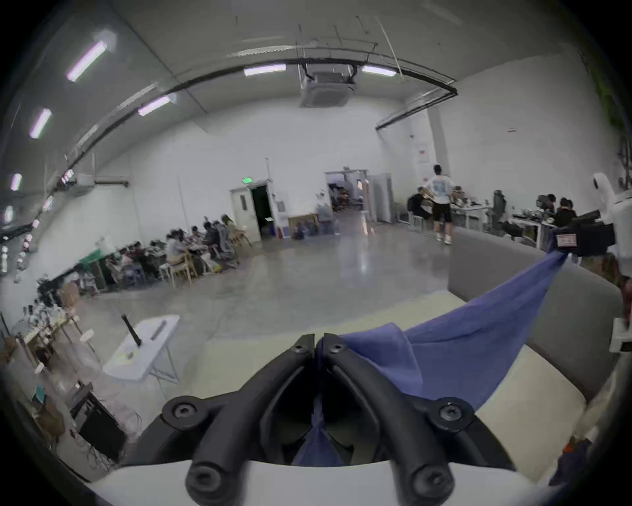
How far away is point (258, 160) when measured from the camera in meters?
5.798

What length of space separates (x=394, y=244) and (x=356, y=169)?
3.819m

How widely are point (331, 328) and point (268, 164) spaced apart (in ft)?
20.363

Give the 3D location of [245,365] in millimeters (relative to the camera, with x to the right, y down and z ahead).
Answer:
(-402, 637, 901)

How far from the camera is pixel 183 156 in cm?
508.7

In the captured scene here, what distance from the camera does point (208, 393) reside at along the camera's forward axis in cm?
68.8

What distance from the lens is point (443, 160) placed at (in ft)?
18.468

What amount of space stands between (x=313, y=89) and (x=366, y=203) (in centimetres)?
513.2

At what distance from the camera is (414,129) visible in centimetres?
606.3

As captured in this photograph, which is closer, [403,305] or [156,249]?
[403,305]

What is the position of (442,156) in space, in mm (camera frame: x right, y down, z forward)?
(4933, -3775, 5584)

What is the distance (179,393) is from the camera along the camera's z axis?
0.652 meters

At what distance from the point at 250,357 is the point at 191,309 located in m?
2.248

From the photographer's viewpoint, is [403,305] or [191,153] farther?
[191,153]

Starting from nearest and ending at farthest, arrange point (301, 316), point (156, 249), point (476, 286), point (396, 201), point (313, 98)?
1. point (476, 286)
2. point (301, 316)
3. point (313, 98)
4. point (156, 249)
5. point (396, 201)

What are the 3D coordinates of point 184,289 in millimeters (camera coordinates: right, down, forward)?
(-2805, 773, 3328)

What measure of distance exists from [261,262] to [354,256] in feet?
7.067

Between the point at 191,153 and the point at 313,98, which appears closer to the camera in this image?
the point at 313,98

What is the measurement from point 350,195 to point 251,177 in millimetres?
3875

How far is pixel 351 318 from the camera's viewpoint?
194.9 centimetres

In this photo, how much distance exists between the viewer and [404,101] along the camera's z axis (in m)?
5.787

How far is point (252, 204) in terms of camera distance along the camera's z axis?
6.193 meters

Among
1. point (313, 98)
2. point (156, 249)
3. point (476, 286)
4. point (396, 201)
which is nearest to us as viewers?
point (476, 286)
